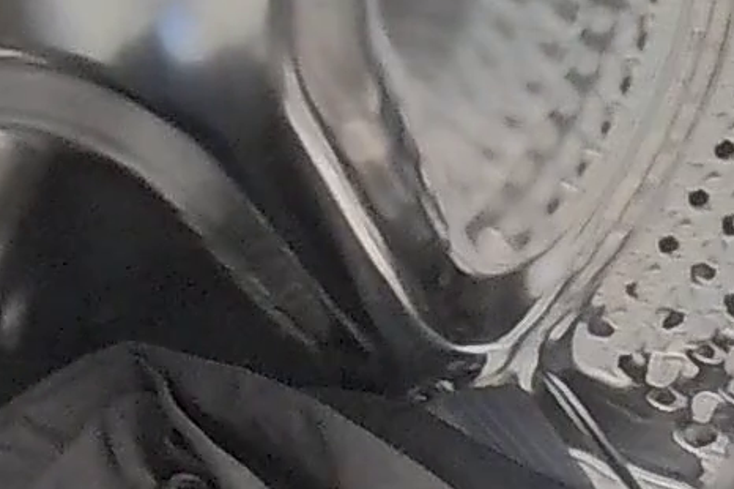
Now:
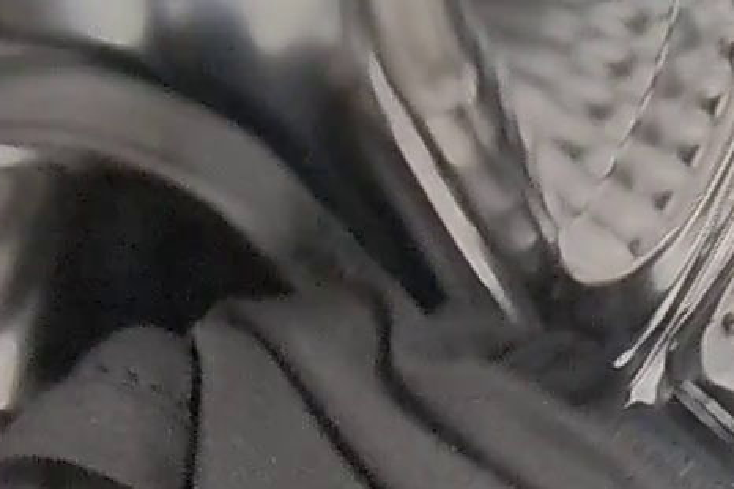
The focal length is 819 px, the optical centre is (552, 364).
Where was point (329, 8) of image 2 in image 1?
[263, 35]
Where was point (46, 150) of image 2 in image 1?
[17, 132]
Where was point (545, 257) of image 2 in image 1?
[438, 252]
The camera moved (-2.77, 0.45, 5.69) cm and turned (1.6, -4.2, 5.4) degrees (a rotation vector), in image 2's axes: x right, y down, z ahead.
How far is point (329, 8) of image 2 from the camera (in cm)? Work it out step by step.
Match in image 1: (263, 35)
Lens distortion: too large to triangulate
Depth by eye ≈ 22.2 cm
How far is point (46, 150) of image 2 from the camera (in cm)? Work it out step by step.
Match in image 1: (17, 132)
Lens distortion: too large to triangulate
Depth by eye ≈ 21.6 cm
